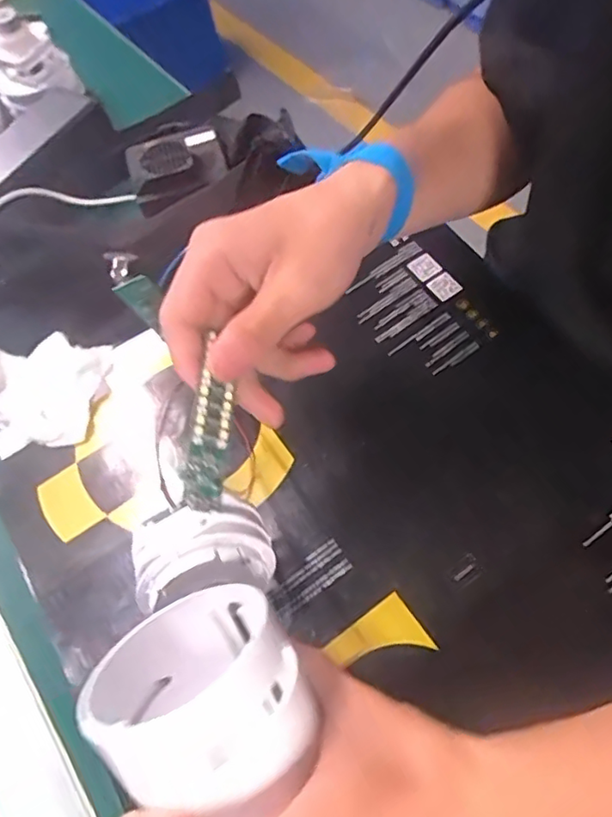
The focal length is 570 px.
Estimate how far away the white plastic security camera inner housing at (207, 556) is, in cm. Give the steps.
Edges: (133, 566), (272, 538)
Real size ≈ 7.6 cm
Apparent size = sqrt((272 - 133)^2 + (566 - 538)^2) = 142 px
Depth = focal length * real size / apparent size = 570 * 7.6 / 142 = 30.5 cm
